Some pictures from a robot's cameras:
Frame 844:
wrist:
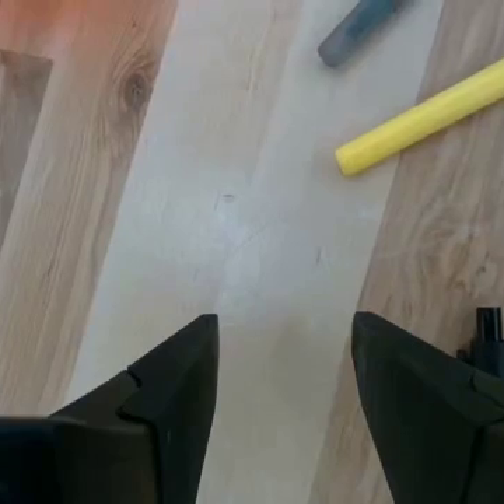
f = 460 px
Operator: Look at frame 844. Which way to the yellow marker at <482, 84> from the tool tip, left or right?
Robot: right
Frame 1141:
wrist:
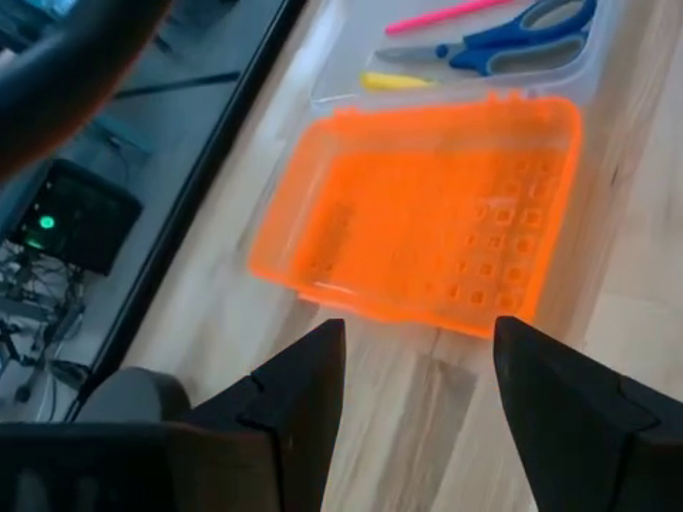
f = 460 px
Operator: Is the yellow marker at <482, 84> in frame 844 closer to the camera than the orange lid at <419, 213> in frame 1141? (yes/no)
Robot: yes
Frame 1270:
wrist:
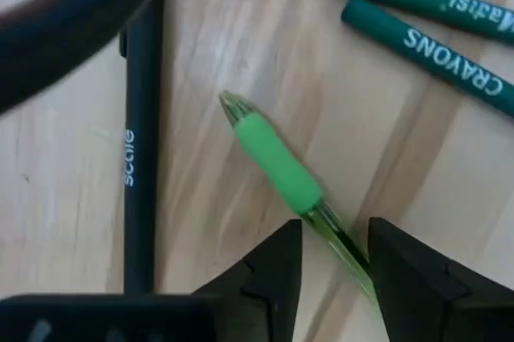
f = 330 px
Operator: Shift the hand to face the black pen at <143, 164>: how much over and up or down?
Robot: left by 6.5 cm; up by 2.2 cm
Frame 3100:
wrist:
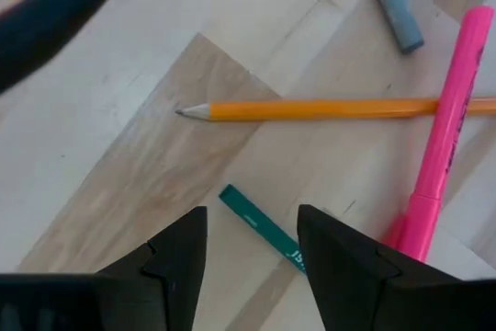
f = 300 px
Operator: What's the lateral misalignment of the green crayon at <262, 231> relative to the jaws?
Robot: right by 0.5 cm
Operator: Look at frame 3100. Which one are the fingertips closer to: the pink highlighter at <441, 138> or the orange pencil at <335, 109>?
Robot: the orange pencil
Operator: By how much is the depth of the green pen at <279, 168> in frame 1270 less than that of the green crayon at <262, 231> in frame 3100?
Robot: 2.4 cm
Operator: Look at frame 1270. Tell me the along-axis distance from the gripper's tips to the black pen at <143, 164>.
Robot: 0.8 cm
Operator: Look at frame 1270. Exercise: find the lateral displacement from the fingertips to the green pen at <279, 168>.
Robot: left by 1.8 cm
